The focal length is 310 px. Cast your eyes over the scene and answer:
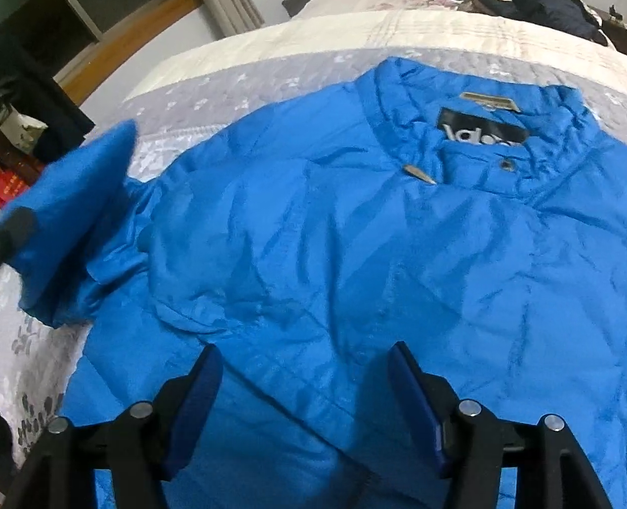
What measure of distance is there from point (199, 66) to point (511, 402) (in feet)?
2.04

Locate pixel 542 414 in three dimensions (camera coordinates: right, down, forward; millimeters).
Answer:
(101, 69, 95)

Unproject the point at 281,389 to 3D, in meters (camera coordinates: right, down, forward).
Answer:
(-0.016, 0.067, 0.142)

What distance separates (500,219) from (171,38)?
1.88 metres

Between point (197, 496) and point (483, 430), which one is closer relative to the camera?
point (483, 430)

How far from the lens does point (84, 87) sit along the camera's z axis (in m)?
1.01

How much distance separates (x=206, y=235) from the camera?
0.576ft

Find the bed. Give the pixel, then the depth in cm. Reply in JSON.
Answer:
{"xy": [254, 74], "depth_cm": 35.7}

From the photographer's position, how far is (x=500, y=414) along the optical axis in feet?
0.34

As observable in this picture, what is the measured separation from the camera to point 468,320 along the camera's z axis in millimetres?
130

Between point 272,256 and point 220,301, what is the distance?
4.0 cm

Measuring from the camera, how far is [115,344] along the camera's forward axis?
0.19m

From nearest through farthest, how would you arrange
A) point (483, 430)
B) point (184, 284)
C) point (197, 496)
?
point (483, 430), point (197, 496), point (184, 284)

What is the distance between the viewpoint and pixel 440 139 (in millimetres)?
188

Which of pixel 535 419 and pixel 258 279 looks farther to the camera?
pixel 258 279

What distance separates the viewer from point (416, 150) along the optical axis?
7.56 inches

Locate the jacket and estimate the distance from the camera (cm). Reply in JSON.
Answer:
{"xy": [382, 251], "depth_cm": 16.2}

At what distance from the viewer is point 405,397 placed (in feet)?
0.31

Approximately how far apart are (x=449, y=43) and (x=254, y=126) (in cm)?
25.3

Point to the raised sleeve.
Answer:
(79, 189)
